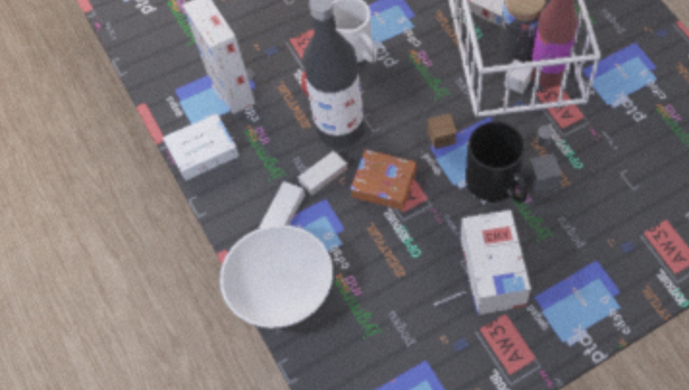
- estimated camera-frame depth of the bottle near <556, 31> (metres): 1.33
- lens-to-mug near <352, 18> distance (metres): 1.50
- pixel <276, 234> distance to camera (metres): 1.32
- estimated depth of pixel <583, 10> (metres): 1.36
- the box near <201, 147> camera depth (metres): 1.41
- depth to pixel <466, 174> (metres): 1.36
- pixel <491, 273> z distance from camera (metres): 1.23
